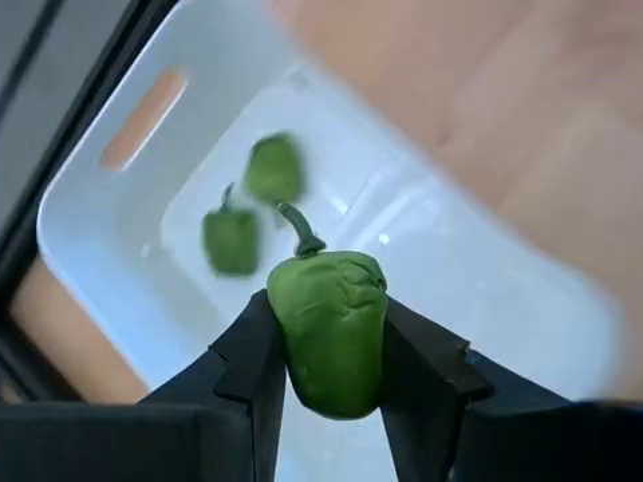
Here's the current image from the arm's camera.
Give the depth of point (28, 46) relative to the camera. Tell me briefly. The range from the camera to point (28, 46) is 123.3 cm.
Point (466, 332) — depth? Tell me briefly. Along the camera's viewing axis, point (466, 332) is 21.6 cm out.
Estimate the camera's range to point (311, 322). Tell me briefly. Point (311, 322) lies at roughly 8.6 cm from the camera.
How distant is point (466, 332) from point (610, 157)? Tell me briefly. Point (610, 157) and point (466, 332) sit about 10.1 cm from each other.
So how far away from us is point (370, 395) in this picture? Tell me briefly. Measured from the camera, point (370, 395) is 8.8 cm away.
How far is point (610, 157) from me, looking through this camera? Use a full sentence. Seen from the camera, point (610, 157) lies at a depth of 20.3 cm.
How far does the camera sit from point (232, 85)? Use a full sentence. The distance from the camera to point (232, 85) comes out to 21.9 cm.
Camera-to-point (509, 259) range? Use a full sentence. The distance from the camera to point (509, 259) comes out to 21.2 cm.
